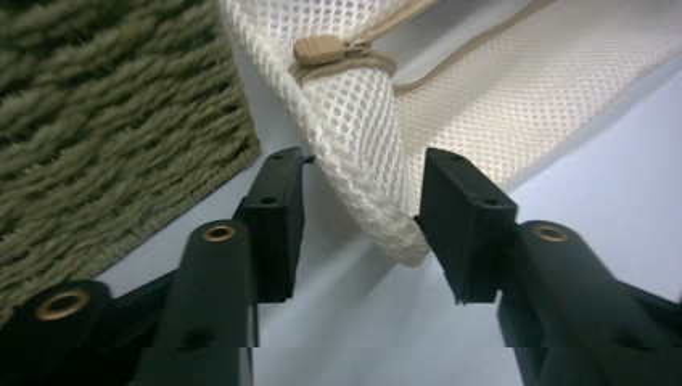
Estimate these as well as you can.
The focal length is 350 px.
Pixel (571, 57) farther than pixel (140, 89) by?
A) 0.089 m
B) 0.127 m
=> A
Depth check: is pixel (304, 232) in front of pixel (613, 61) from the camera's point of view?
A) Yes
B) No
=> A
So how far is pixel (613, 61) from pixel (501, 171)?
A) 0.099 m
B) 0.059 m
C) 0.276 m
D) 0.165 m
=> A
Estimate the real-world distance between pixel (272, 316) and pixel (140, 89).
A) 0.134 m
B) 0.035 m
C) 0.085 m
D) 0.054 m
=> C
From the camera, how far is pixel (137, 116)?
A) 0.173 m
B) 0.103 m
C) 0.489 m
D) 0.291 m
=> B
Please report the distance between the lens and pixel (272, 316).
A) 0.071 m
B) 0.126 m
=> B
